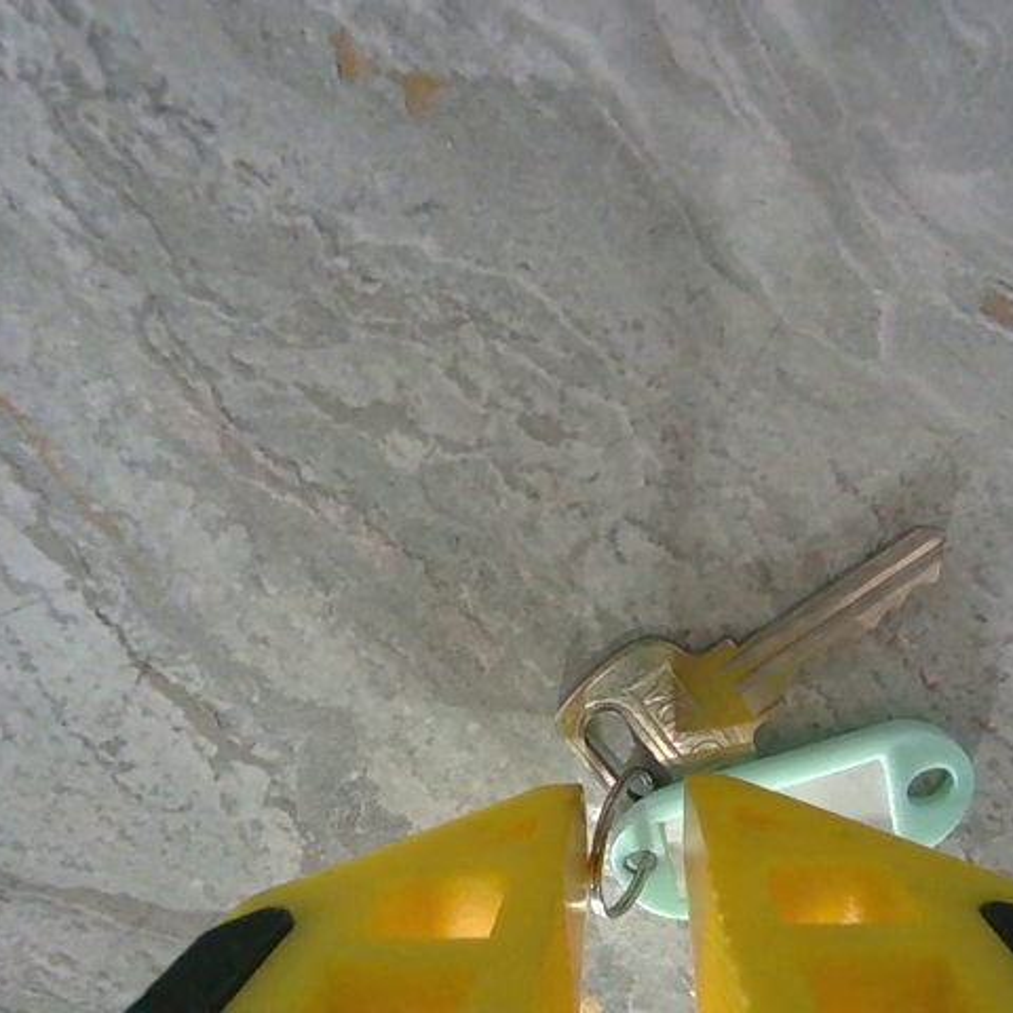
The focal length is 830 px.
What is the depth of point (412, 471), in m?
0.096
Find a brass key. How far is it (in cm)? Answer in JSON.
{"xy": [693, 708], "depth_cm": 10.5}
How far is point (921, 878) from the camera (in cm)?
6.8
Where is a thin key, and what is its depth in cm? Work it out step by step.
Location: (735, 684)
Endpoints: (679, 709), (938, 573)
Size in pixels = √((938 − 679)² + (709 − 573)²) = 293 px
True size ≈ 3.6 cm
Distance from the camera = focal length × true size ÷ size in pixels = 830 × 3.6 ÷ 293 = 10.2 cm
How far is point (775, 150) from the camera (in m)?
0.087
